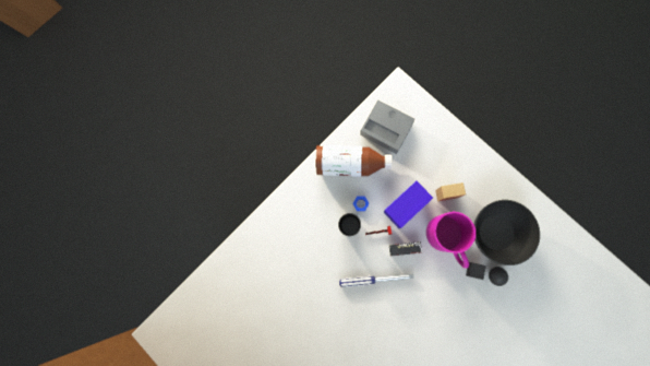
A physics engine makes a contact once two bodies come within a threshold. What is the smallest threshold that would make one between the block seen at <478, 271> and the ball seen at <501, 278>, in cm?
1.1cm

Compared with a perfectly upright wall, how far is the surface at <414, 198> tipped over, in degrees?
90 degrees

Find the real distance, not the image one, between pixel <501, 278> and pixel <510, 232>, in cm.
10.7cm

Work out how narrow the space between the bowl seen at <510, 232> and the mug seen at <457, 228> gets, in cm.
0.8cm

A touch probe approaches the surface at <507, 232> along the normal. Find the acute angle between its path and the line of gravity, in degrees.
1 degree

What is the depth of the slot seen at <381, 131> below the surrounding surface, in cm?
0.8cm

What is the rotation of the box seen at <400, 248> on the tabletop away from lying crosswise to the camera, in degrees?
5 degrees

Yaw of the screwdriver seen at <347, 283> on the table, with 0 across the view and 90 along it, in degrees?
5 degrees

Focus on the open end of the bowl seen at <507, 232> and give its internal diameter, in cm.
12.7cm

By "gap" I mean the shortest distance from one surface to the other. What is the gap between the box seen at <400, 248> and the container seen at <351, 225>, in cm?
7.1cm

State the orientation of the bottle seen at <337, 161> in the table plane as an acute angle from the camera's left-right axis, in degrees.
2 degrees

